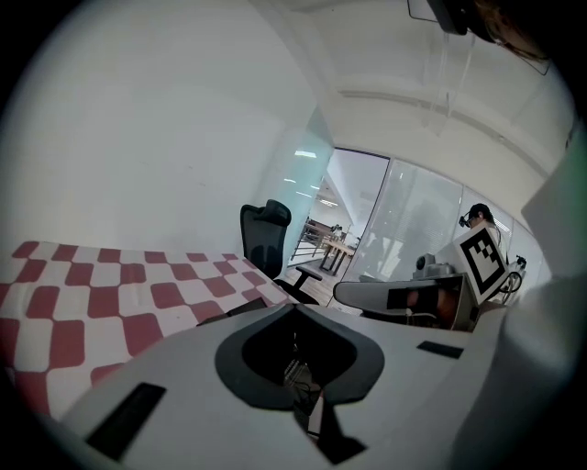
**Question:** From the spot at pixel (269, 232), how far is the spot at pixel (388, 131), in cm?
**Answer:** ~225.9 cm

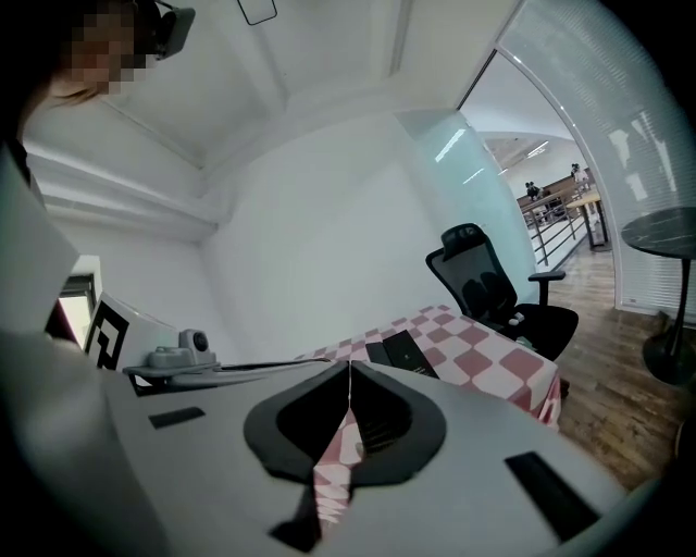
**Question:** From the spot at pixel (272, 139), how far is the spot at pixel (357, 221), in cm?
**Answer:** ~130.8 cm

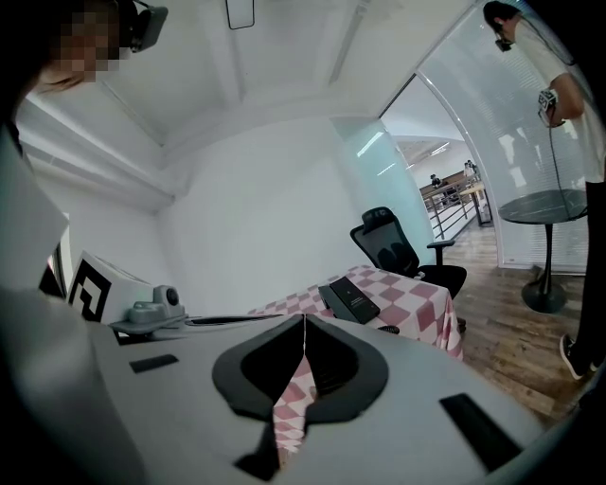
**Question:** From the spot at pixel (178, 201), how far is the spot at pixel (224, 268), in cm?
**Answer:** ~92.8 cm

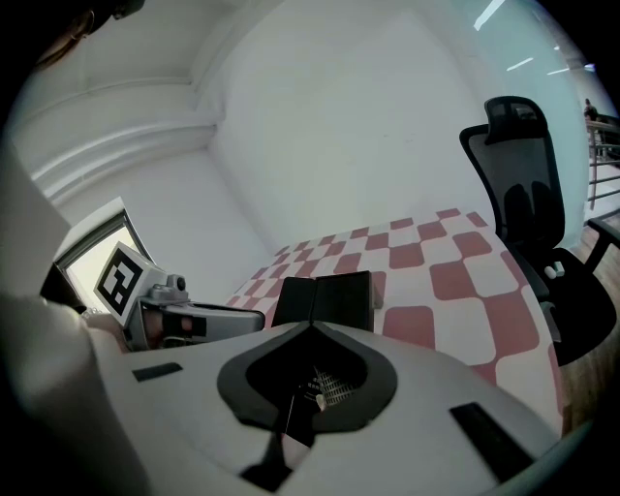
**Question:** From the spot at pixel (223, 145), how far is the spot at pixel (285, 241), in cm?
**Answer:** ~119.3 cm

